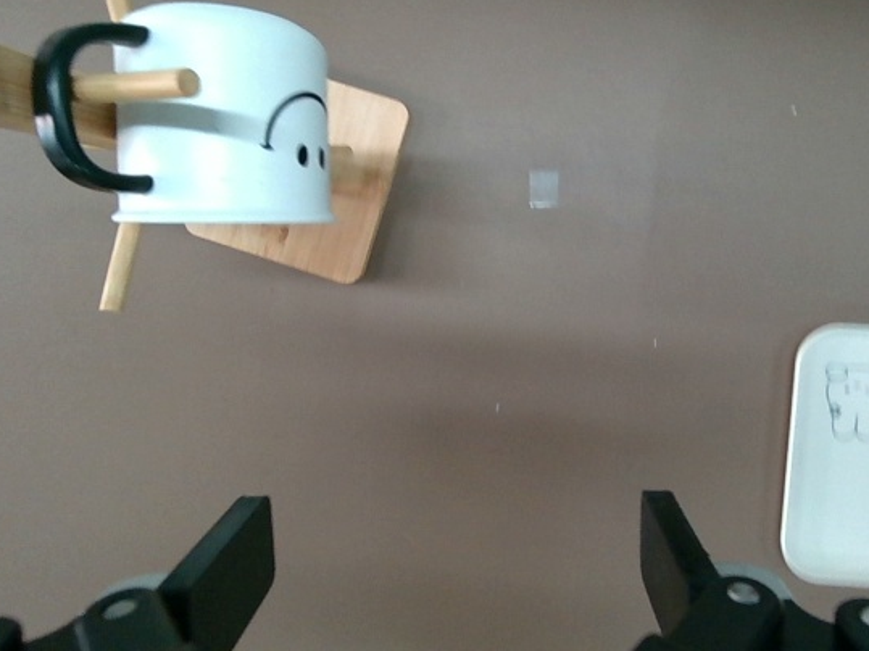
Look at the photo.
Give the distance from the end effector fingertips to the black handle. Answer in mm. The black handle is 205 millimeters away.
Quick one: gripper-relative move to the cup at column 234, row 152, all three components in mm? You'd move 97 millimeters left, 102 millimeters up and 95 millimeters forward.
